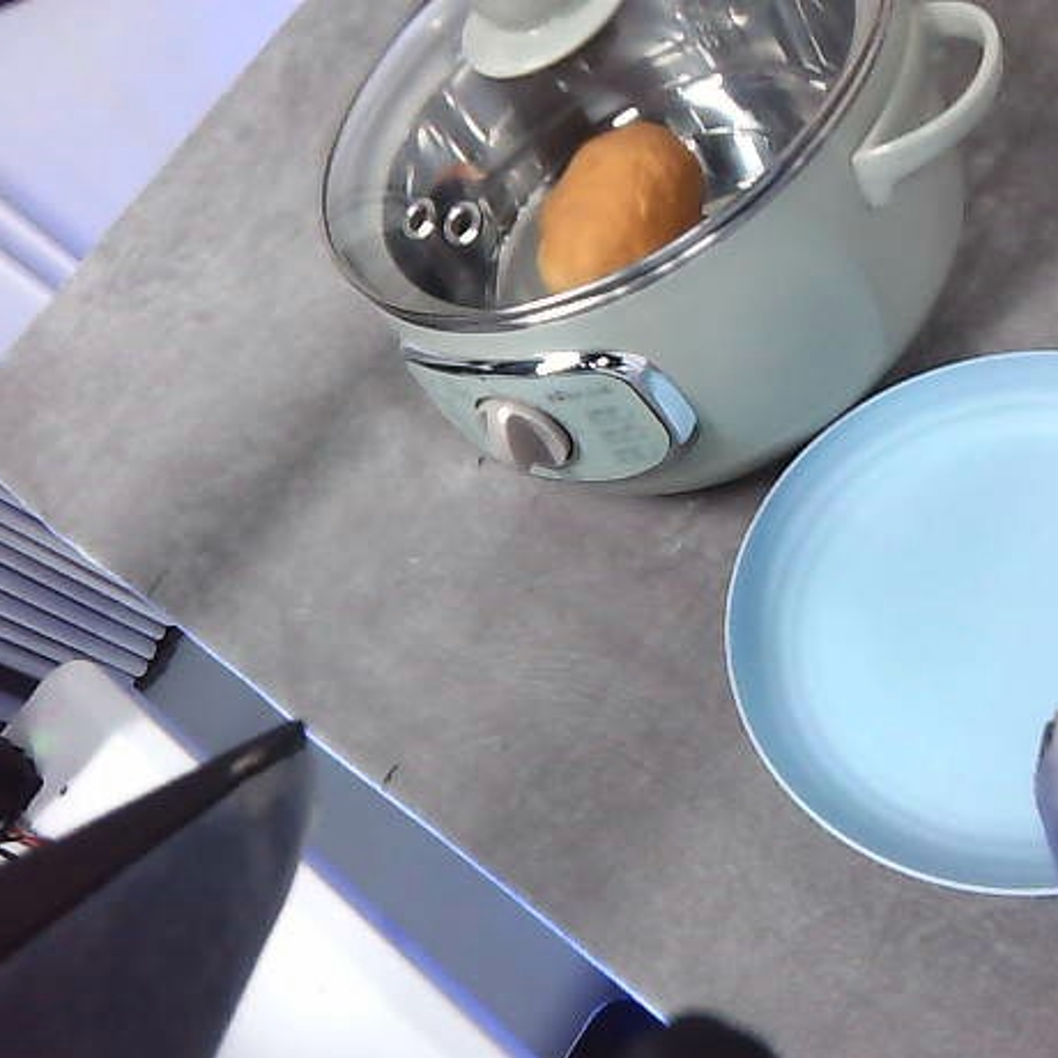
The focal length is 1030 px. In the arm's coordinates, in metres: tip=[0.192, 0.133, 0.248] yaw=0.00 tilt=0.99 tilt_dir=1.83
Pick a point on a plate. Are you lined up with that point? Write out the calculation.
Plate: at (1031, 608)
Going straight down, the gripper lands at: (949, 1030)
Offset right in the image ≈ 0.049 m
Offset up in the image ≈ 0.133 m
Image right, in the arm's axes = (cos(yaw), sin(yaw)) = (cos(0.00), sin(0.00)) = (1.000, 0.000)
Image up, in the arm's axes = (-sin(yaw), cos(yaw)) = (0.000, 1.000)
Move = offset right · image right + offset up · image up = 0.049 · (1.000, 0.000) + 0.133 · (0.000, 1.000) = (0.049, 0.133) m
Goal = tip + move = (0.192, 0.133) + (0.049, 0.133) = (0.241, 0.266) m
Length of the move = √(0.049² + 0.133²) = 0.142 m
Lined up (within 0.02 m)? 0.142 ≥ 0.02, so no
